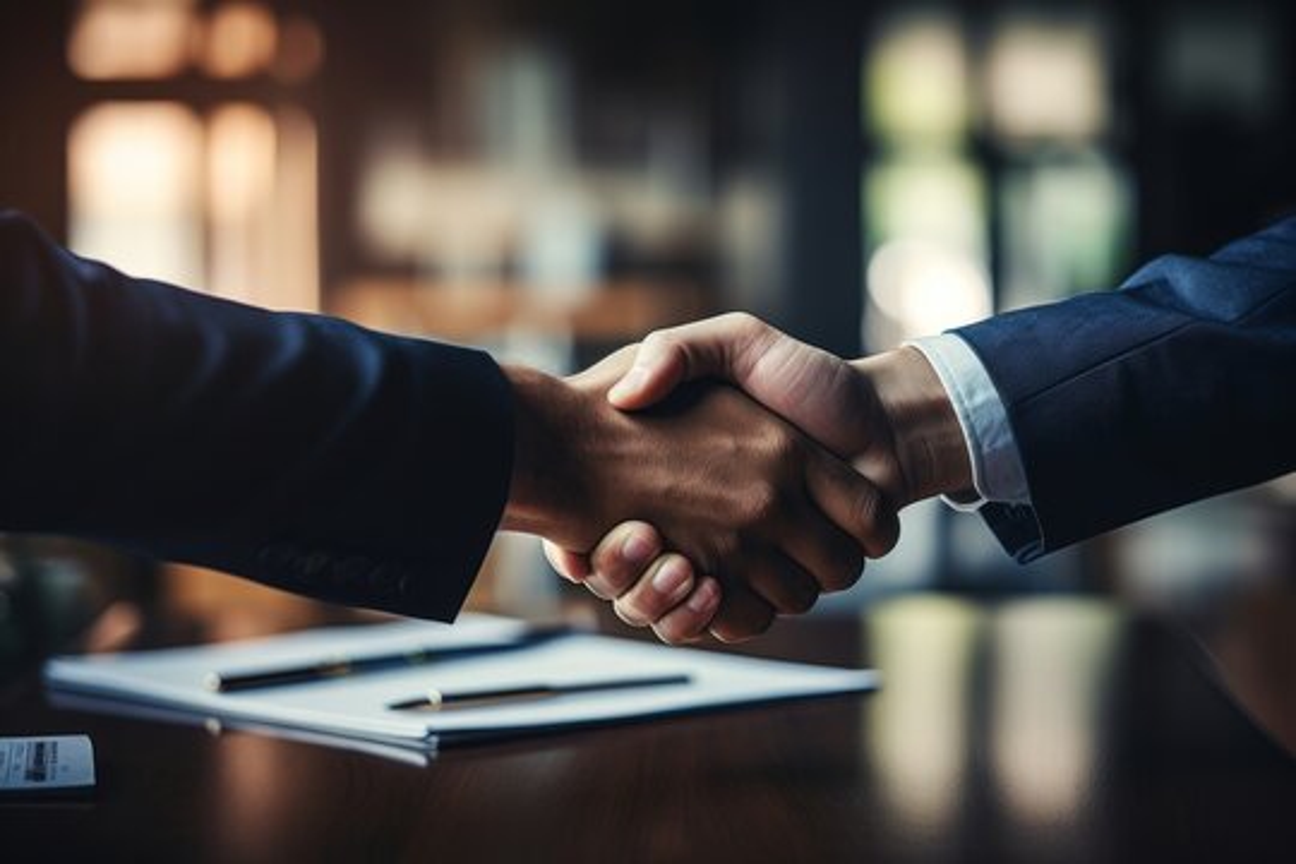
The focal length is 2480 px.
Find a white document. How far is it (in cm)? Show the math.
Pixel: (450, 673)
Endpoints: (46, 680), (874, 680)
Size in pixels = 874 - 46 = 828 px
True size ≈ 30.5 cm
Distance from the camera = focal length × true size / size in pixels = 2480 × 30.5 / 828 = 91.4 cm
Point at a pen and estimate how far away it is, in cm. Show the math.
Pixel: (373, 663)
Endpoints: (205, 682), (570, 630)
Size in pixels = √((570 - 205)² + (682 - 630)²) = 369 px
True size ≈ 13.2 cm
Distance from the camera = focal length × true size / size in pixels = 2480 × 13.2 / 369 = 88.7 cm
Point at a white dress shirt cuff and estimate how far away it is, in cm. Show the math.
Pixel: (978, 421)
Endpoints: (944, 334), (1009, 502)
Size in pixels = √((1009 - 944)² + (502 - 334)²) = 180 px
True size ≈ 7.4 cm
Distance from the camera = focal length × true size / size in pixels = 2480 × 7.4 / 180 = 102.0 cm
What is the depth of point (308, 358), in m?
0.897
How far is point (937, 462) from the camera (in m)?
1.040
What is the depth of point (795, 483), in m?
1.038
